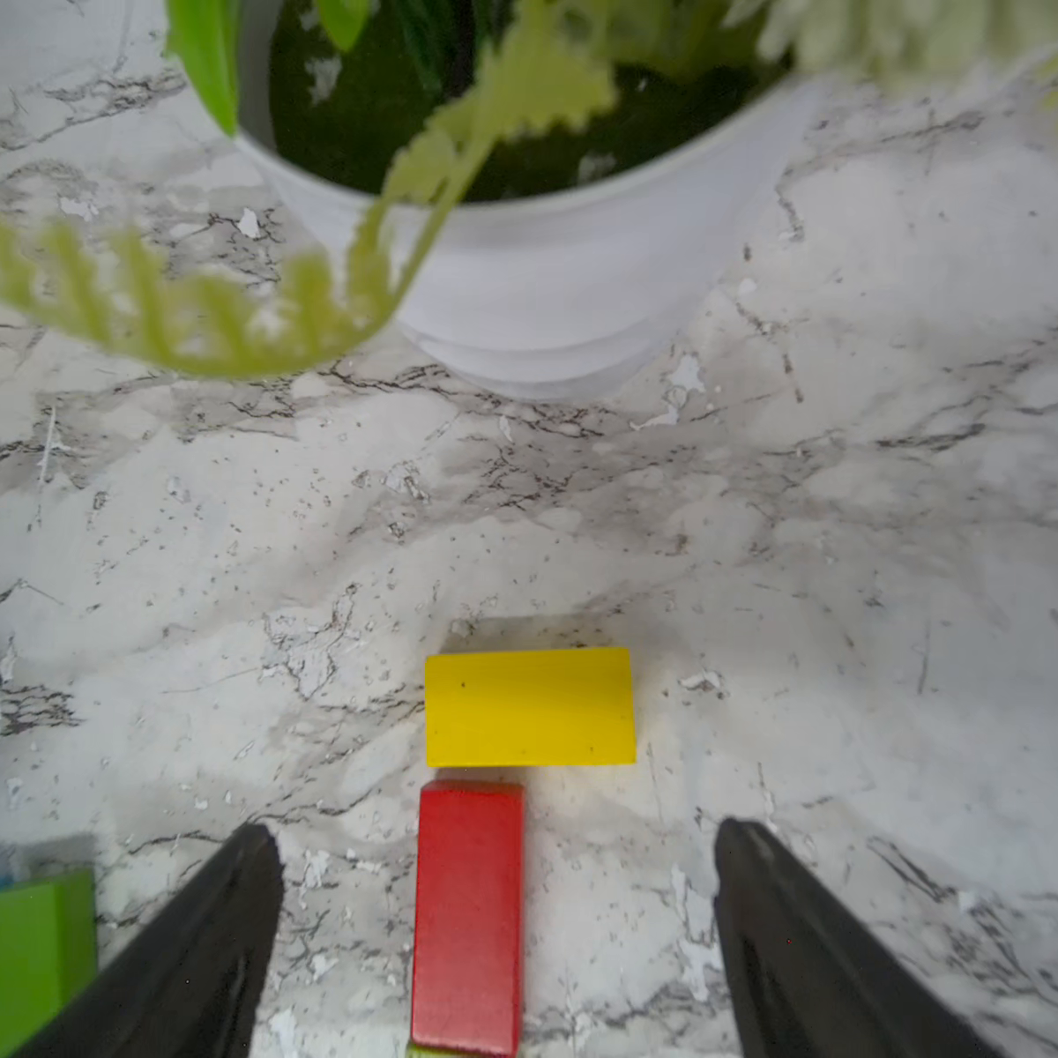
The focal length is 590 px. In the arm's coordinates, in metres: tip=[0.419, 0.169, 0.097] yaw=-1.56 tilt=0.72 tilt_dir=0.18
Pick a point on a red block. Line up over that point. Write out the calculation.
Red block: pixel (465, 1001)
Going straight down, the gripper lands at: (530, 779)
Offset right in the picture ≈ -0.018 m
Offset up in the picture ≈ -0.051 m
Picture right, in the arm's axes = (cos(yaw), sin(yaw)) = (cos(-1.56), sin(-1.56)) = (0.011, -1.000)
Picture up, in the arm's axes = (-sin(yaw), cos(yaw)) = (1.000, 0.011)
Move = offset right × picture right + offset up × picture up = -0.018 × (0.011, -1.000) + (-0.051) × (1.000, 0.011) = (-0.051, 0.017) m
Target = tip + move = (0.419, 0.169) + (-0.051, 0.017) = (0.368, 0.186) m
Length of the move = √((-0.051)² + 0.017²) = 0.054 m
Lined up to begin with (within 0.02 m)? 0.054 ≥ 0.02, so no
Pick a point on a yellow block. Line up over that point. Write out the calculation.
Yellow block: pixel (529, 707)
Going straight down, the gripper lands at: (530, 779)
Offset right in the picture ≈ 0.001 m
Offset up in the picture ≈ 0.020 m
Picture right, in the arm's axes = (cos(yaw), sin(yaw)) = (cos(-1.56), sin(-1.56)) = (0.011, -1.000)
Picture up, in the arm's axes = (-sin(yaw), cos(yaw)) = (1.000, 0.011)
Move = offset right × picture right + offset up × picture up = 0.001 × (0.011, -1.000) + 0.020 × (1.000, 0.011) = (0.020, -0.001) m
Target = tip + move = (0.419, 0.169) + (0.020, -0.001) = (0.439, 0.168) m
Length of the move = √(0.020² + (-0.001)²) = 0.02002 m
Lined up to begin with (within 0.02 m)? 0.02002 ≥ 0.02, so no
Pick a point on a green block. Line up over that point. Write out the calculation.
Green block: pixel (35, 920)
Going straight down, the gripper lands at: (530, 779)
Offset right in the picture ≈ -0.153 m
Offset up in the picture ≈ -0.040 m
Picture right, in the arm's axes = (cos(yaw), sin(yaw)) = (cos(-1.56), sin(-1.56)) = (0.011, -1.000)
Picture up, in the arm's axes = (-sin(yaw), cos(yaw)) = (1.000, 0.011)
Move = offset right × picture right + offset up × picture up = -0.153 × (0.011, -1.000) + (-0.040) × (1.000, 0.011) = (-0.042, 0.153) m
Target = tip + move = (0.419, 0.169) + (-0.042, 0.153) = (0.377, 0.322) m
Length of the move = √((-0.042)² + 0.153²) = 0.159 m
Lined up to begin with (within 0.02 m)? 0.159 ≥ 0.02, so no
